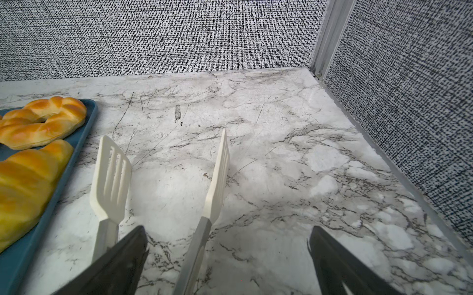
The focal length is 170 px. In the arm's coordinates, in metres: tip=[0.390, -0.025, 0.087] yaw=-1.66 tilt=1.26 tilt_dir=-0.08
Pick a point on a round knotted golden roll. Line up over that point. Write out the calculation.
Round knotted golden roll: at (46, 110)
Where the gripper would land: (229, 266)
Gap right in the picture: about -0.288 m
Gap up in the picture: about 0.189 m
Picture right, in the arm's axes = (cos(yaw), sin(yaw)) = (cos(-1.66), sin(-1.66)) = (-0.089, -0.996)
Picture up, in the arm's axes = (-sin(yaw), cos(yaw)) = (0.996, -0.089)
Move = gap right * picture right + gap up * picture up = -0.288 * (-0.089, -0.996) + 0.189 * (0.996, -0.089) = (0.214, 0.270) m
Target = tip + move = (0.390, -0.025) + (0.214, 0.270) = (0.604, 0.245) m
Length of the move = sqrt(0.214^2 + 0.270^2) = 0.345 m
Lined up to begin with (within 0.02 m)? 0.345 >= 0.02, so no
